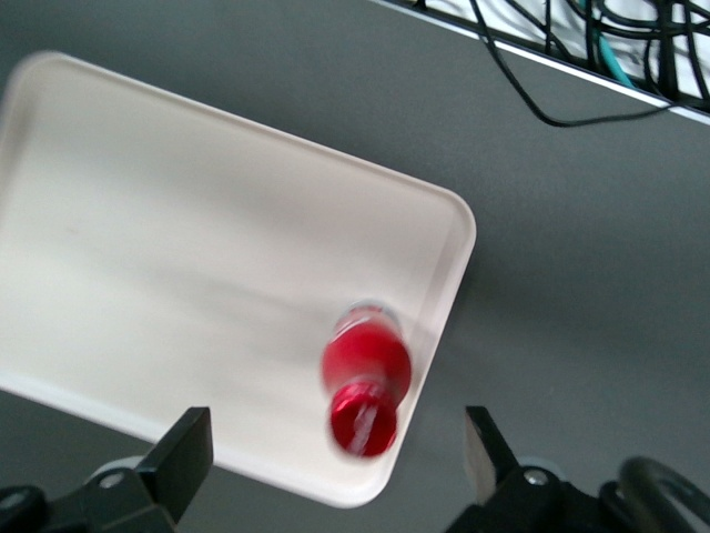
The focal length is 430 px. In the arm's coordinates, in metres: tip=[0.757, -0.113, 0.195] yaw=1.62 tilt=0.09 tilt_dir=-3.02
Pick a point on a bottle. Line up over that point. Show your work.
Bottle: pixel (365, 379)
Going straight down, the gripper lands at: (344, 358)
Error right in the picture ≈ 0.012 m
Error up in the picture ≈ -0.005 m
Picture right, in the arm's axes = (cos(yaw), sin(yaw)) = (cos(1.62), sin(1.62)) = (-0.049, 0.999)
Picture up, in the arm's axes = (-sin(yaw), cos(yaw)) = (-0.999, -0.049)
Move = error right * picture right + error up * picture up = 0.012 * (-0.049, 0.999) + (-0.005) * (-0.999, -0.049) = (0.004, 0.012) m
Target = tip + move = (0.757, -0.113) + (0.004, 0.012) = (0.761, -0.101) m
Length of the move = sqrt(0.004^2 + 0.012^2) = 0.013 m
Lined up before the move (within 0.02 m)? 0.013 < 0.02, so yes
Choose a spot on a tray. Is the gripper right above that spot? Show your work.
Tray: pixel (168, 255)
Going straight down, the gripper lands at: (344, 358)
Error right in the picture ≈ -0.146 m
Error up in the picture ≈ 0.057 m
Picture right, in the arm's axes = (cos(yaw), sin(yaw)) = (cos(1.62), sin(1.62)) = (-0.049, 0.999)
Picture up, in the arm's axes = (-sin(yaw), cos(yaw)) = (-0.999, -0.049)
Move = error right * picture right + error up * picture up = -0.146 * (-0.049, 0.999) + 0.057 * (-0.999, -0.049) = (-0.050, -0.149) m
Target = tip + move = (0.757, -0.113) + (-0.050, -0.149) = (0.707, -0.262) m
Length of the move = sqrt((-0.050)^2 + (-0.149)^2) = 0.157 m
Lined up (within 0.02 m)? 0.157 >= 0.02, so no
